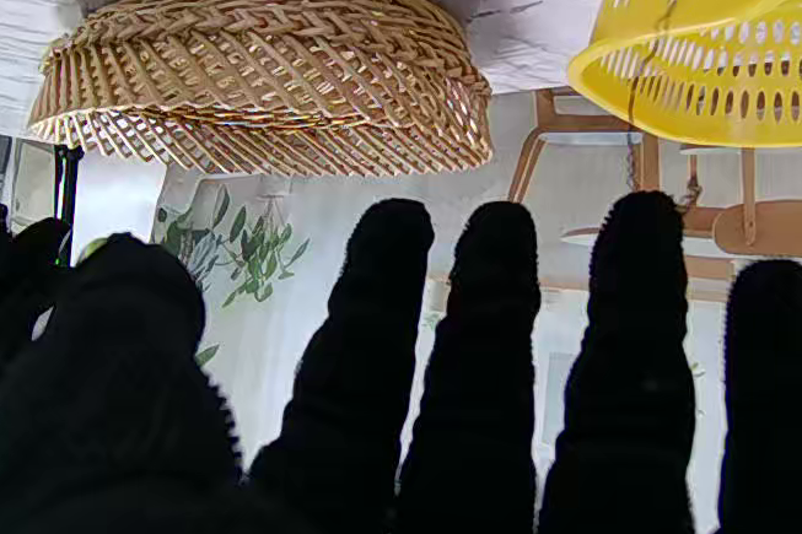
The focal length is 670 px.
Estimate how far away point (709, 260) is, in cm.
66.5
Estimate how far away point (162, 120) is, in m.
0.51
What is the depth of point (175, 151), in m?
0.52
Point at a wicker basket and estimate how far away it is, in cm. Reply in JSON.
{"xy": [272, 68], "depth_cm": 28.6}
